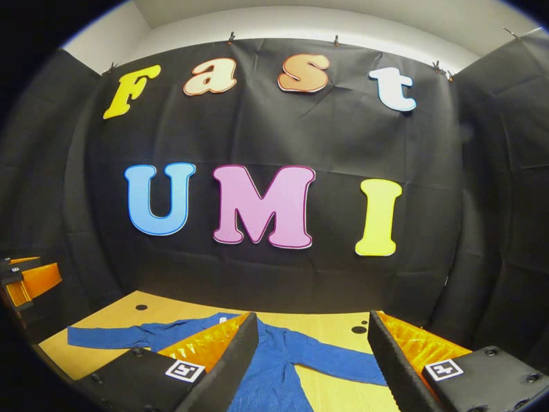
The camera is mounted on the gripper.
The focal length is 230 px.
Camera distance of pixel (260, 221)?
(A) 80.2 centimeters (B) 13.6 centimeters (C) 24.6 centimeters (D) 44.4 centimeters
A
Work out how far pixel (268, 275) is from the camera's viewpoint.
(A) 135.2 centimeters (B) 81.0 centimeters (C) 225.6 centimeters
B
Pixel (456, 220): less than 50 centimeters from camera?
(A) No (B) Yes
A
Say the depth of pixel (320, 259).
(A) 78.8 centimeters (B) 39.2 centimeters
A
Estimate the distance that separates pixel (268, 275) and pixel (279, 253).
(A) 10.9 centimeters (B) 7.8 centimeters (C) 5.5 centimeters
A
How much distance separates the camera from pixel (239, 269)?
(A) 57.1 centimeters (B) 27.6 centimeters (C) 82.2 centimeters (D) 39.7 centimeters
C
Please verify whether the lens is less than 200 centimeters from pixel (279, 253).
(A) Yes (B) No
A
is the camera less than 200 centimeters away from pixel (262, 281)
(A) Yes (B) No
A
